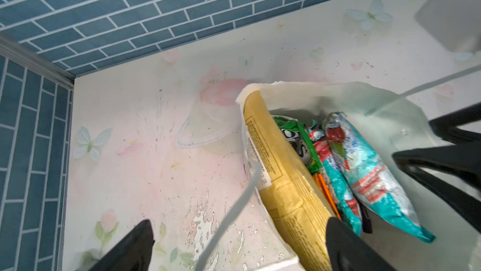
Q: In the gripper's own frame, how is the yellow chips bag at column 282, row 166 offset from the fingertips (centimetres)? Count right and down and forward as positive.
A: (4.8, 4.3, 9.1)
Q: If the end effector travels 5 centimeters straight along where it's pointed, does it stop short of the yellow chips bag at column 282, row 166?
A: Yes
